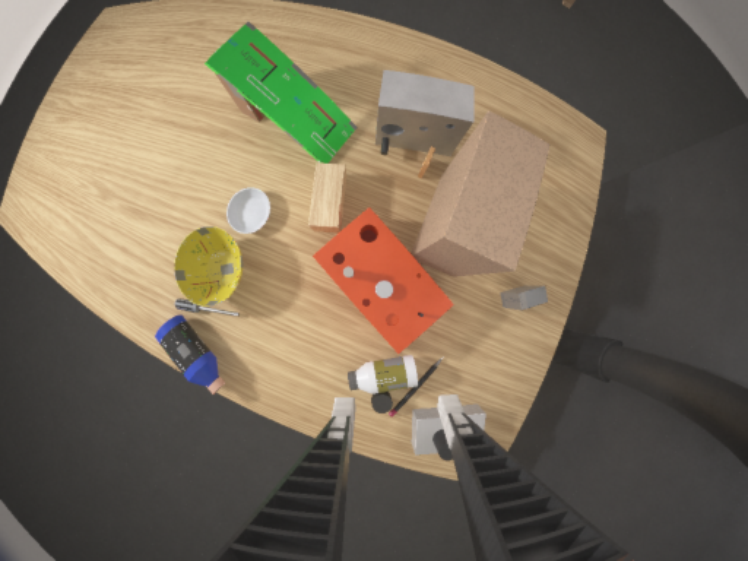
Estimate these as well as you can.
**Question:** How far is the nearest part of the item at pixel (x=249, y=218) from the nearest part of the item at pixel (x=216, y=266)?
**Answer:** Roughly 0.02 m.

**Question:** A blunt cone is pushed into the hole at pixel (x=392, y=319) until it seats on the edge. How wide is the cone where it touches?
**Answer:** Roughly 0.02 m.

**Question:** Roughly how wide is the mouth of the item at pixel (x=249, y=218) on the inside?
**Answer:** Roughly 0.07 m.

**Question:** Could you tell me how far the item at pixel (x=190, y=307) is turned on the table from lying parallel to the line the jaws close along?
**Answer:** Roughly 7 deg.

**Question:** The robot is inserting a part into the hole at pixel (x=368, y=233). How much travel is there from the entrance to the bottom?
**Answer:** Roughly 0.05 m.

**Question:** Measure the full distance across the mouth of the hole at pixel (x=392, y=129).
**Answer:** Roughly 0.03 m.

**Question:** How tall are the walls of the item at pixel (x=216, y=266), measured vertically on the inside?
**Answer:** Roughly 0.06 m.

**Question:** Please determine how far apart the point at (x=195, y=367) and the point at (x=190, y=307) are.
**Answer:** Roughly 0.10 m.

